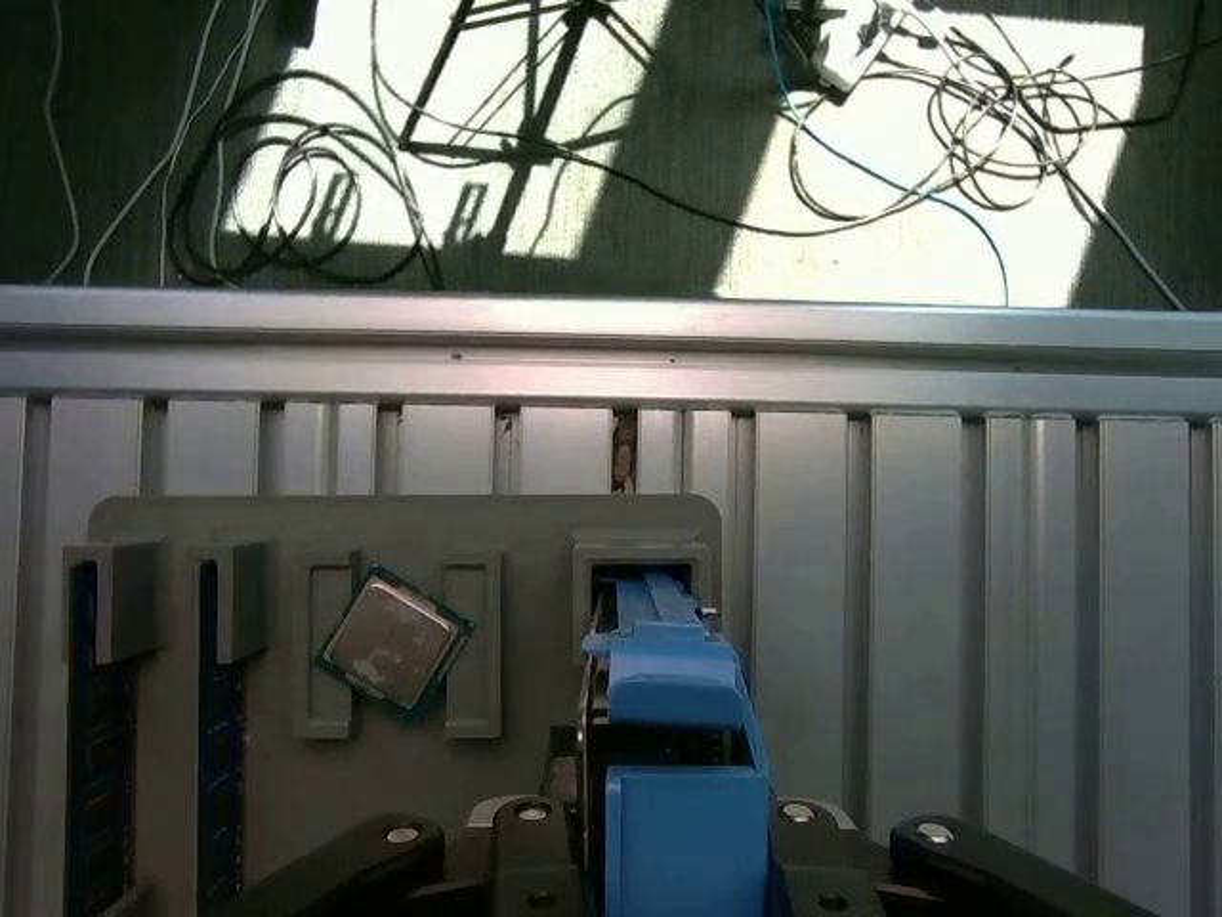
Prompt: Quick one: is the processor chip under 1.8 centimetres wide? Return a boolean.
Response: False

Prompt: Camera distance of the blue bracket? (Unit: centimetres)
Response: 9.9 centimetres

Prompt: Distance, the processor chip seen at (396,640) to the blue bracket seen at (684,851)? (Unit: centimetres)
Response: 15.3 centimetres

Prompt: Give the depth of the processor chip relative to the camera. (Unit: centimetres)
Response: 23.2 centimetres

